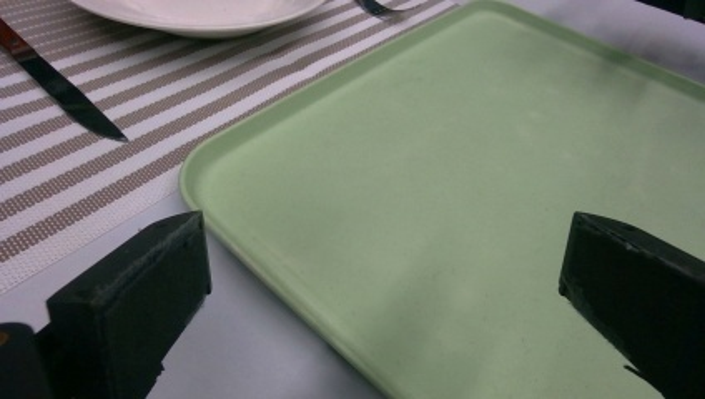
The range from the camera to point (606, 256) is 7.5 cm.
Of the pair point (517, 344) and point (346, 153), the one farther out is point (346, 153).
The depth of point (32, 288) is 14.6 cm.
Comparing point (566, 301) and point (679, 88), the more distant object is point (679, 88).
Along the camera's viewing axis, point (62, 206) is 17.2 cm out.
